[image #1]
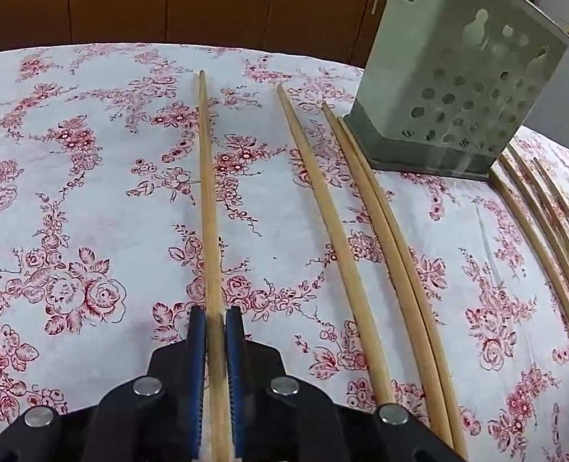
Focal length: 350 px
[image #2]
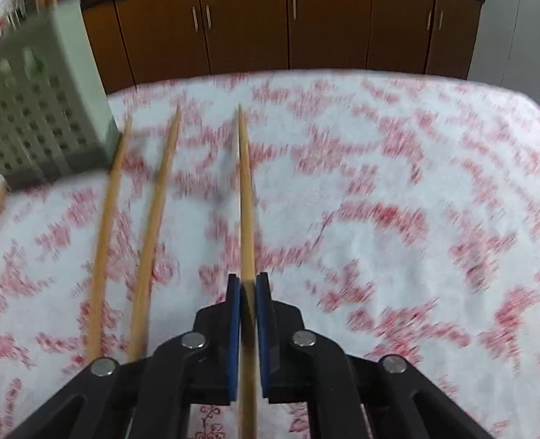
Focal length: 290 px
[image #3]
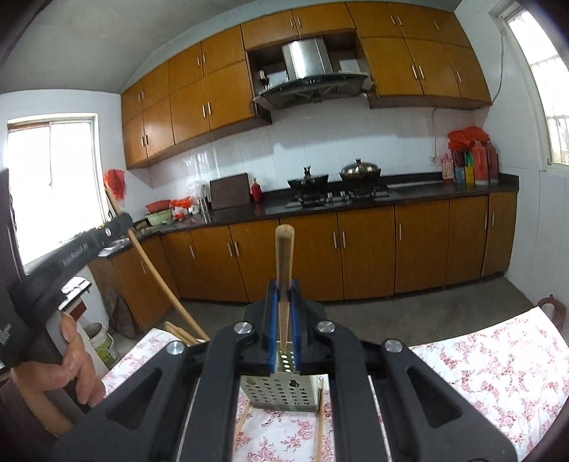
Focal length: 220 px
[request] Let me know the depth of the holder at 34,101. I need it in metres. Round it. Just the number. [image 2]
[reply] 0.15
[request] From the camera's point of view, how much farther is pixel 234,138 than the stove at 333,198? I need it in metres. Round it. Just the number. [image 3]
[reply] 0.45
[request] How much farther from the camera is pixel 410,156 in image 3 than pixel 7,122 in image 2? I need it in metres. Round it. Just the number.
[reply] 1.43
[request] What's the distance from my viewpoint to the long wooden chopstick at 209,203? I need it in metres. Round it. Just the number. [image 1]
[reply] 0.16
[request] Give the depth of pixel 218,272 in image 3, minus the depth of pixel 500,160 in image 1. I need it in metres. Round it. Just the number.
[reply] 1.40
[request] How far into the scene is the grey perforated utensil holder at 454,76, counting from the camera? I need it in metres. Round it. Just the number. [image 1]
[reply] 0.17
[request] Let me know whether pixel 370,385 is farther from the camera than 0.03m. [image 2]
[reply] yes
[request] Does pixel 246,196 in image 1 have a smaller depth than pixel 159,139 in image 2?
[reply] yes
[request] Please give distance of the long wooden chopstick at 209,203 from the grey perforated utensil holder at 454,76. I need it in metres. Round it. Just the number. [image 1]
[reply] 0.16
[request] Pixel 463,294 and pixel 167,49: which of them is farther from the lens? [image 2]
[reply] pixel 167,49
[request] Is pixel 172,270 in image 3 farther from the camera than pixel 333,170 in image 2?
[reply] yes
